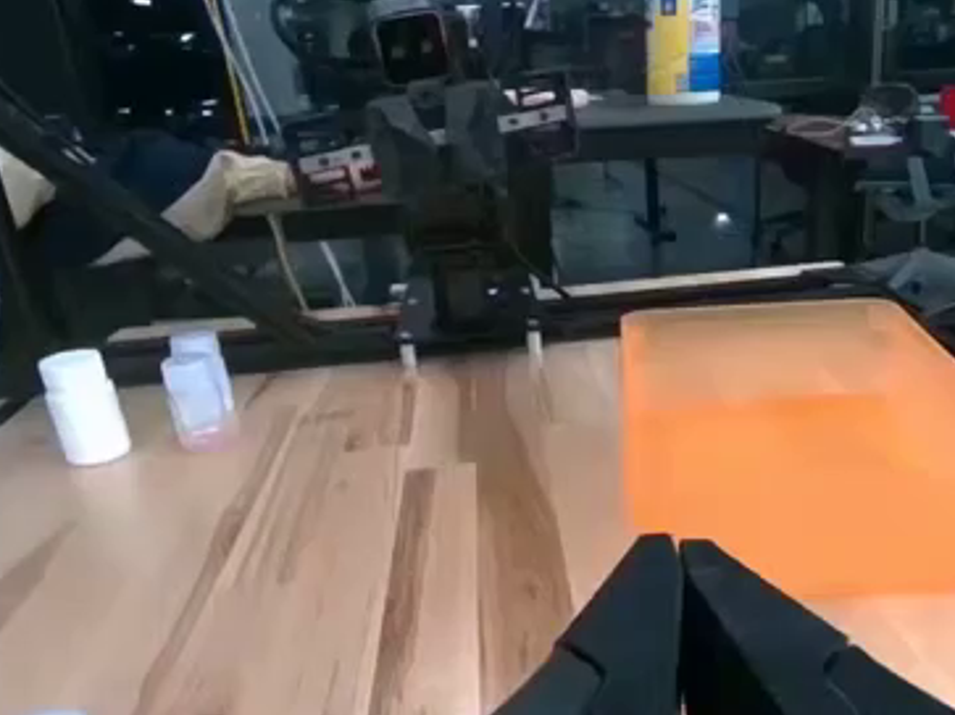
What's the physical length of the bottle seen at [85, 411]? Tell me briefly.
Answer:
Around 7.6 cm long.
In this picture, how far from the camera is the bottle seen at [85, 411]? Tell me briefly.
Answer:
56.1 cm, roughly.
